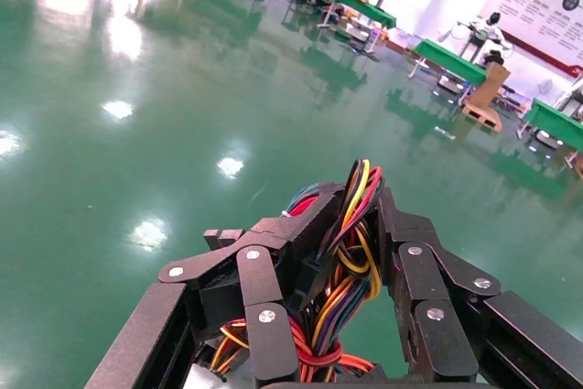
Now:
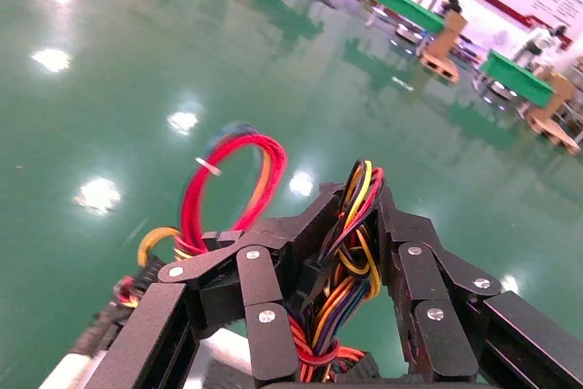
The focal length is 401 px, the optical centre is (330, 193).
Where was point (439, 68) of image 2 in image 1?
[482, 117]
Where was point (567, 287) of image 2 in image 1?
out of view
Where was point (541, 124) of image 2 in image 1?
out of view
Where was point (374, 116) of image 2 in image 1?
[416, 164]
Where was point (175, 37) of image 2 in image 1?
[230, 91]
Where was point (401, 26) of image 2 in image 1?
[443, 77]
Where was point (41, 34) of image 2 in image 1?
[116, 89]
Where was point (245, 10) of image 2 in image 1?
[293, 64]
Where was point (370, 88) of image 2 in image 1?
[411, 136]
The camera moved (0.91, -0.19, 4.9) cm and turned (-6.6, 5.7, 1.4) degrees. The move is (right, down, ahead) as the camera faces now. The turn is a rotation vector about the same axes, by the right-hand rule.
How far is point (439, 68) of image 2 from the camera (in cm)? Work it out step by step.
In image 1: (482, 117)
Lens distortion: small
With the camera's turn undone = (482, 117) rotated by (6.6, -5.7, -1.4) degrees = (439, 68)
Disparity in x = 439 − 439 = 0 px, too small to triangulate
Depth by eye ≈ 615.0 cm
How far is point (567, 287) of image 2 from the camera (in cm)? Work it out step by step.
In image 1: out of view, so can't triangulate
Depth by eye ≈ 276.0 cm
